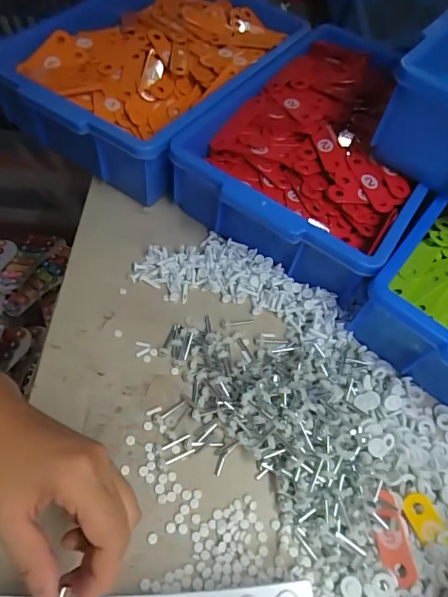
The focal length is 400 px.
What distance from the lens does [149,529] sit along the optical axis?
12.58 inches

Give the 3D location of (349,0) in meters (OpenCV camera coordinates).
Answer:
(0.238, -0.567, 0.768)

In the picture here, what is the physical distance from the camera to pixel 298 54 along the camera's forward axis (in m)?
0.536

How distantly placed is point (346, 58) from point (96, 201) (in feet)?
1.234

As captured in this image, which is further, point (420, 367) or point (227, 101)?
point (227, 101)

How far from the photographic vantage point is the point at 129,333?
1.316ft

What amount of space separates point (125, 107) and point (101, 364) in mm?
289

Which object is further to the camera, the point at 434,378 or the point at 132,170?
the point at 132,170

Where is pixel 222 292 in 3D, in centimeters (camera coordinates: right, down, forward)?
(-0.1, -0.7, 43.8)

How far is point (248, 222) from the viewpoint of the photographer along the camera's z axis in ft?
1.345

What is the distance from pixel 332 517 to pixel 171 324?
0.222m

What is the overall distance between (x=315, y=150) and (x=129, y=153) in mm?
204

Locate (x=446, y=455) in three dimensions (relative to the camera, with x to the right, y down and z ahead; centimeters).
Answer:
(20.4, 14.3, 36.9)

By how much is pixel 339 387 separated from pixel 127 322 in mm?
215

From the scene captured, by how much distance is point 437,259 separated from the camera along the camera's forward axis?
1.433 feet

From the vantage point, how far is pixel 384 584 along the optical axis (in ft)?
1.001

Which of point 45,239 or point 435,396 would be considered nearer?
point 435,396

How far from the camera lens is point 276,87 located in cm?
48.5

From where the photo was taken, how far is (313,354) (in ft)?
1.284

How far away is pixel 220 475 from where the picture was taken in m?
0.345

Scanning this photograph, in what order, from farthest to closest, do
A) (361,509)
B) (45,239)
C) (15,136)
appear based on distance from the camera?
(45,239)
(15,136)
(361,509)

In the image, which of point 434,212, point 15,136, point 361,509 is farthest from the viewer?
point 15,136

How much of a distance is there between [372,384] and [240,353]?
0.131 m
